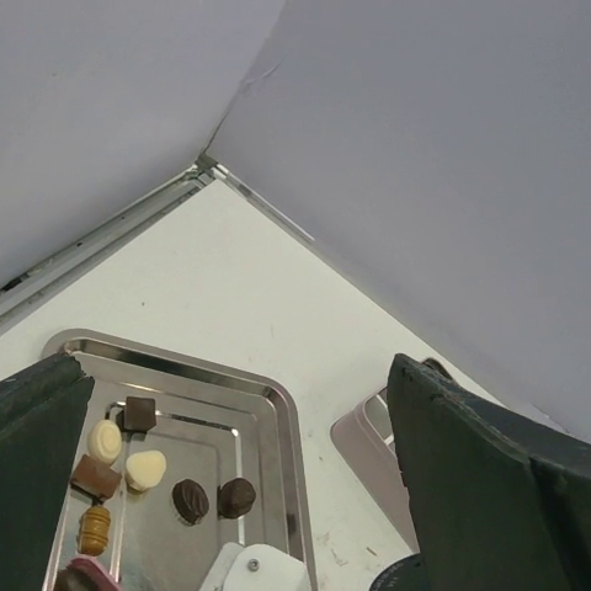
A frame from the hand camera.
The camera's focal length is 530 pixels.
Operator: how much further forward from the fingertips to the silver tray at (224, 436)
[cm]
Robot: around 14.2 centimeters
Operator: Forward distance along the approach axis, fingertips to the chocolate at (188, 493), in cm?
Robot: around 7.6 centimeters
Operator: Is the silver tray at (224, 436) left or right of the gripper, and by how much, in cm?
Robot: left by 2.0 centimeters
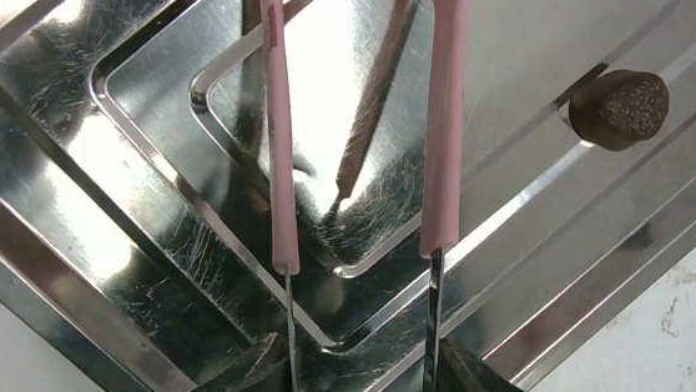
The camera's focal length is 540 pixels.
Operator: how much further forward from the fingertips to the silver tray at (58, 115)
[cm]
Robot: around 6.7 centimeters
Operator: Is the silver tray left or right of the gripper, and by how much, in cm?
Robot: left by 9.6 centimeters
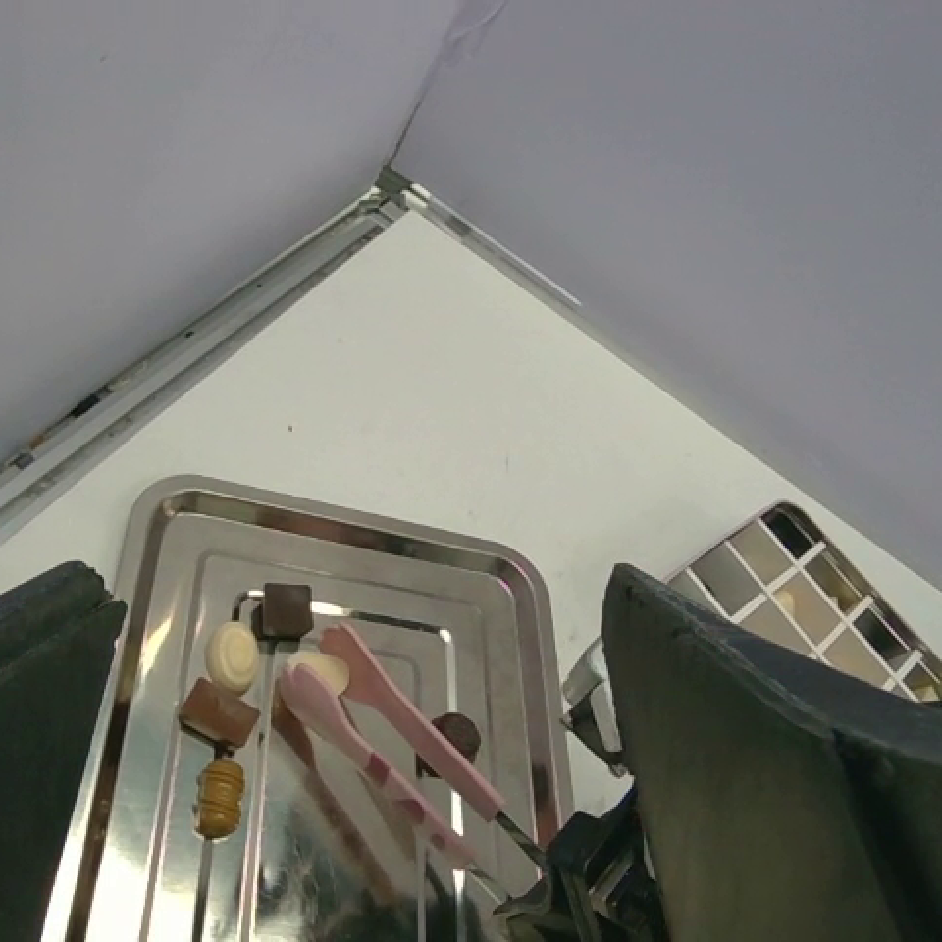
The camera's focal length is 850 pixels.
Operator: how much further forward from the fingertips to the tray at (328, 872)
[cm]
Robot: around 3.0 centimeters
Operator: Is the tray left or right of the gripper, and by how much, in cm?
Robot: left by 1.9 centimeters
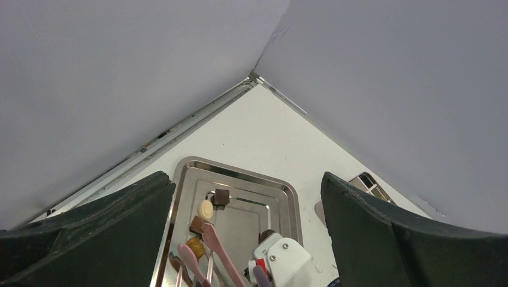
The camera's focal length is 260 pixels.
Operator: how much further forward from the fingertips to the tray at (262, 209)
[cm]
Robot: around 14.6 centimeters
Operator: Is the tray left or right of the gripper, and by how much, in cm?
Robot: right by 2.2 centimeters
